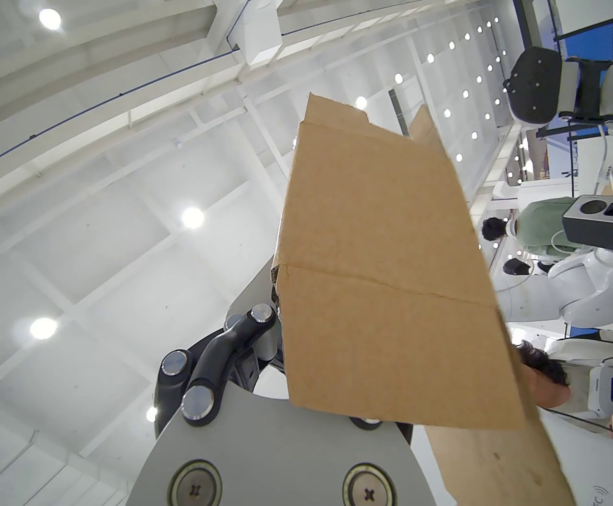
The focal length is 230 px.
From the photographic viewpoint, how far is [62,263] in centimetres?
281.1

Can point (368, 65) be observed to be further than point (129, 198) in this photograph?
Yes

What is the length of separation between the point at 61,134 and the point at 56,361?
9.358 ft

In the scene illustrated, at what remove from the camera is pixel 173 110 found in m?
3.051

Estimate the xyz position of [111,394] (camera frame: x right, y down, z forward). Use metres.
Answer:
(-2.669, 2.069, 3.129)

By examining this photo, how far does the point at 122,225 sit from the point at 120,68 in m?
2.164

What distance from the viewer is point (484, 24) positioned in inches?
235.35

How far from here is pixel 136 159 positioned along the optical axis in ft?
10.065

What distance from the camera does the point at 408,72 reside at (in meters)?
4.928

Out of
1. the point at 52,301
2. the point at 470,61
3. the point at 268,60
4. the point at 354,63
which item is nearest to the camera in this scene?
the point at 52,301

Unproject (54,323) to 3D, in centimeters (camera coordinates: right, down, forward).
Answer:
(-312.1, 95.5, 275.7)

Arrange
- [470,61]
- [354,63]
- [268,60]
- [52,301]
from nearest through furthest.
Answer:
[52,301] < [268,60] < [354,63] < [470,61]

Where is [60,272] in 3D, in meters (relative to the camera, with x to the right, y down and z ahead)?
(-3.072, 0.303, 2.806)

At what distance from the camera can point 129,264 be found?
3.130m

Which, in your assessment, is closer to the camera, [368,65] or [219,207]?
[219,207]

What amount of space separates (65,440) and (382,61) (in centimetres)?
851.3

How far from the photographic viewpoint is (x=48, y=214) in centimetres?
268.4

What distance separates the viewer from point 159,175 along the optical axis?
3207mm

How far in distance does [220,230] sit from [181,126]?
1598mm

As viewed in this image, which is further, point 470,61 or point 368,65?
point 470,61

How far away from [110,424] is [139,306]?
1779 mm

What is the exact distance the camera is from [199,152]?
134.04 inches

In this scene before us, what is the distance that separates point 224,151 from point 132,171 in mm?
1285
